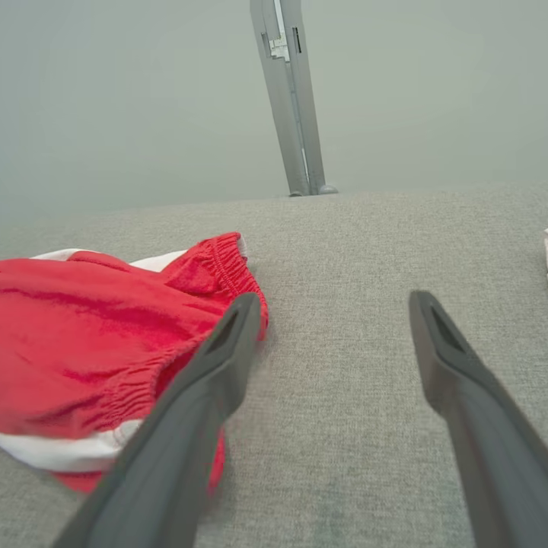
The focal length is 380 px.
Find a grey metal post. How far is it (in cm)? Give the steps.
Location: (290, 100)
Edges: (269, 100), (312, 92)
Size in pixels = √((312 − 269)² + (100 − 92)²) = 44 px
Physical size ≈ 7.3 cm
Depth = focal length × physical size ÷ size in pixels = 380 × 7.3 ÷ 44 = 63.0 cm
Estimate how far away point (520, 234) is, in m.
0.28
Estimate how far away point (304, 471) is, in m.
0.16
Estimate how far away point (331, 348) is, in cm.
21.2
